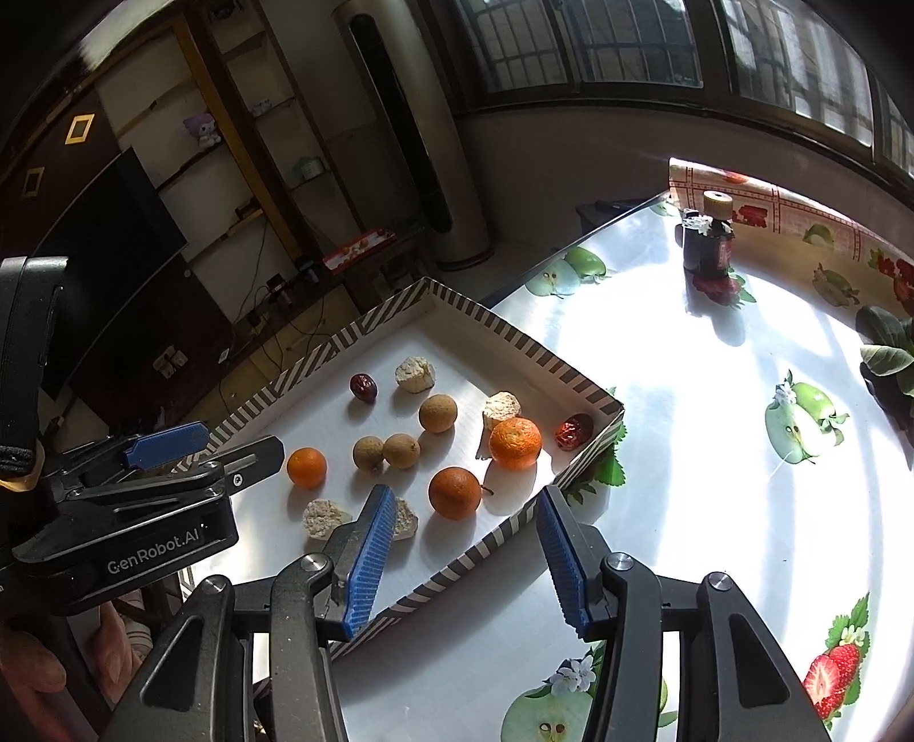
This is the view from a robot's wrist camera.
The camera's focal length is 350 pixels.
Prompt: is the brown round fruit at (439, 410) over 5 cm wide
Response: no

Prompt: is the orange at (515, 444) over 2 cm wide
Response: yes

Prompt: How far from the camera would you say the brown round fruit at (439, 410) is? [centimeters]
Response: 24.3 cm

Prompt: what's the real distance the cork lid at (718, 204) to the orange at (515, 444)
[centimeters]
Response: 31.4 cm

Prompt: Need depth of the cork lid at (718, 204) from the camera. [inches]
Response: 9.2 in

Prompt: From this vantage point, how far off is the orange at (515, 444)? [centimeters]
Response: 20.8 cm

